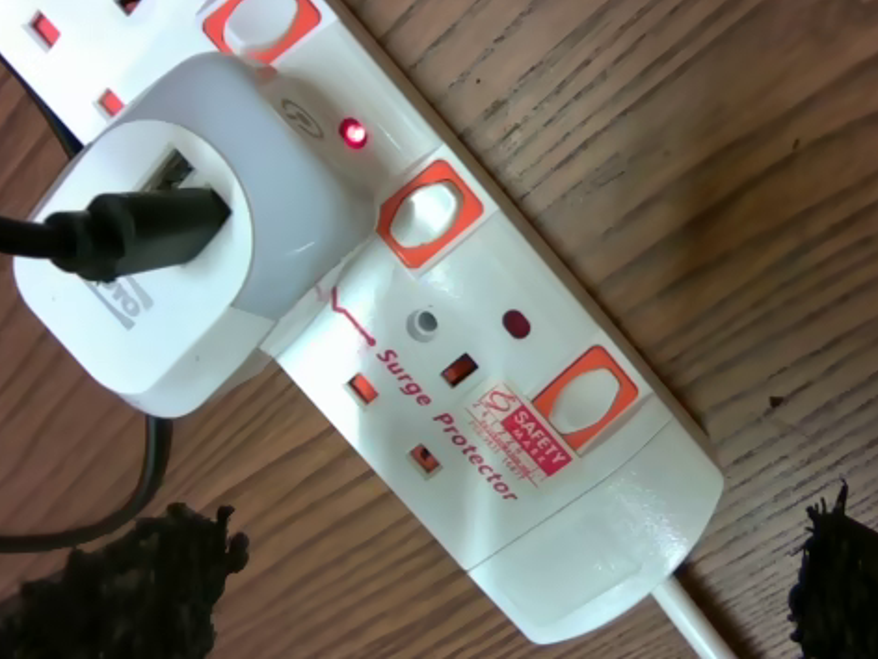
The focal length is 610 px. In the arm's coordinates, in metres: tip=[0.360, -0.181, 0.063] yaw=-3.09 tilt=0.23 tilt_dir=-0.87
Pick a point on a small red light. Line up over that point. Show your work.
Small red light: at (356, 134)
Where the gripper would land: (546, 425)
Gap right in the image: about -0.042 m
Gap up in the image: about 0.064 m
Image right, in the arm's axes = (cos(yaw), sin(yaw)) = (cos(-3.09), sin(-3.09)) = (-0.999, -0.052)
Image up, in the arm's axes = (-sin(yaw), cos(yaw)) = (0.052, -0.999)
Move = gap right * image right + gap up * image up = -0.042 * (-0.999, -0.052) + 0.064 * (0.052, -0.999) = (0.045, -0.062) m
New position = tip + move = (0.360, -0.181) + (0.045, -0.062) = (0.405, -0.243) m
Distance to move = sqrt(0.045^2 + (-0.062)^2) = 0.077 m
Already lined up (within 0.02 m)? 0.077 >= 0.02, so no
